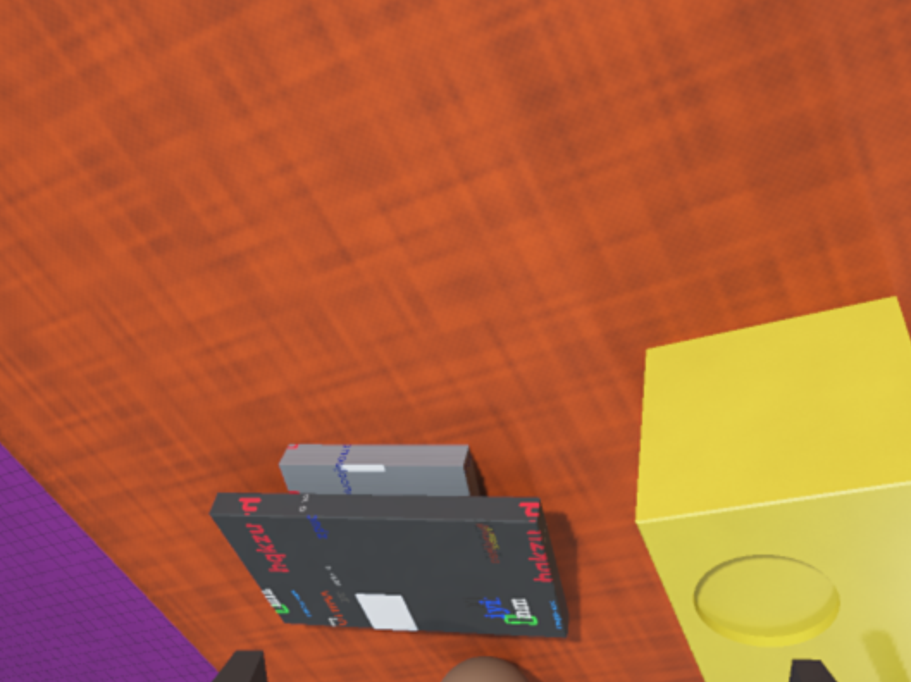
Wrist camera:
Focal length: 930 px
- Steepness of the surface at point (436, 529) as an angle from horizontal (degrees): 10
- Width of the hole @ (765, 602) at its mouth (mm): 36
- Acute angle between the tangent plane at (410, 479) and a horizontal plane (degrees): 0
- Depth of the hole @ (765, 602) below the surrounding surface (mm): 3
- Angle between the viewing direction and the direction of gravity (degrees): 38
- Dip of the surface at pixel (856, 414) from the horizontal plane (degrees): 90
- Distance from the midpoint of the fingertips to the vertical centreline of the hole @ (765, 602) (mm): 105
